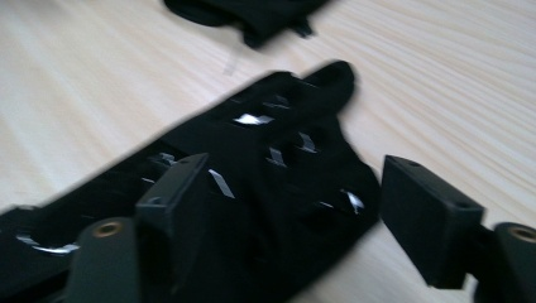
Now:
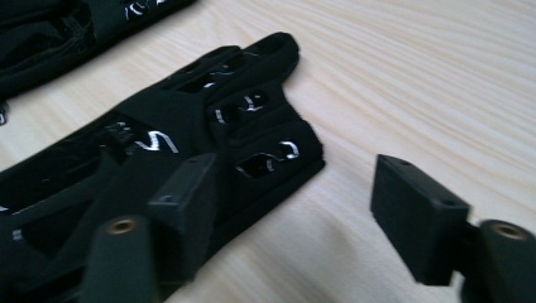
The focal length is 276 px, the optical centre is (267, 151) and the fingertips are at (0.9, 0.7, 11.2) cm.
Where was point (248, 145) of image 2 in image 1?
[307, 192]
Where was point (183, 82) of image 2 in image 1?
[235, 113]
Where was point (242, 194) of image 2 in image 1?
[301, 250]
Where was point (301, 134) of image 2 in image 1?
[363, 180]
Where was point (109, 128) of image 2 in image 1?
[152, 159]
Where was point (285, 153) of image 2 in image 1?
[347, 204]
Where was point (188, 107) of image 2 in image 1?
[242, 143]
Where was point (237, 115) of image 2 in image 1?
[293, 155]
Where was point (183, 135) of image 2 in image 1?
[238, 176]
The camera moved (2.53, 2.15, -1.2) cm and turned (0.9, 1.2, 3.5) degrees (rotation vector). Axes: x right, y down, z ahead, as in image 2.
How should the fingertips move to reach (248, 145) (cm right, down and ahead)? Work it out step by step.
Same point in image 1: (307, 192)
Lens distortion: small
Without the rotation = (307, 192) rotated by (-0.9, -1.2, -3.5) degrees = (304, 194)
Disparity in x = 304 - 248 = 56 px
Pixels from centre = 304 - 267 = 37 px
Depth = (focal length * move right - pixels from centre * move ahead) / disparity = (276 * 2.53 - 37 * (-1.2)) / 56 = (698.28 - (-44.4)) / 56 = 742.68 / 56 = 13.3 cm
Right of the camera = (x - centre x) * depth / focal length = (248 - 267) * 13.3 / 276 = -0.9 cm
Down from the camera = (y - centre y) * depth / focal length = (145 - 151) * 13.3 / 276 = -0.3 cm
From the fingertips = (right, down, depth) - fingertips = (-0.9, -0.3, 13.3) - (0.9, 0.7, 11.2) = (-1.8, -1.0, 2.1) cm
Between the fingers? no
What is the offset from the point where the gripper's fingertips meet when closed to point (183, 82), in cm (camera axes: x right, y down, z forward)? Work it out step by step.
Same point in image 1: (235, 113)
Lens distortion: small
Without the rotation = (235, 113) rotated by (-0.9, -1.2, -3.5) degrees = (227, 120)
Disparity in x = 227 - 183 = 44 px
Pixels from centre = 227 - 267 = -40 px
Depth = (focal length * move right - pixels from centre * move ahead) / disparity = (276 * 2.53 - (-40) * (-1.2)) / 44 = (698.28 - 48) / 44 = 650.28 / 44 = 14.8 cm
Right of the camera = (x - centre x) * depth / focal length = (183 - 267) * 14.8 / 276 = -4.5 cm
Down from the camera = (y - centre y) * depth / focal length = (82 - 151) * 14.8 / 276 = -3.7 cm
From the fingertips = (right, down, depth) - fingertips = (-4.5, -3.7, 14.8) - (0.9, 0.7, 11.2) = (-5.4, -4.4, 3.6) cm
Between the fingers? no
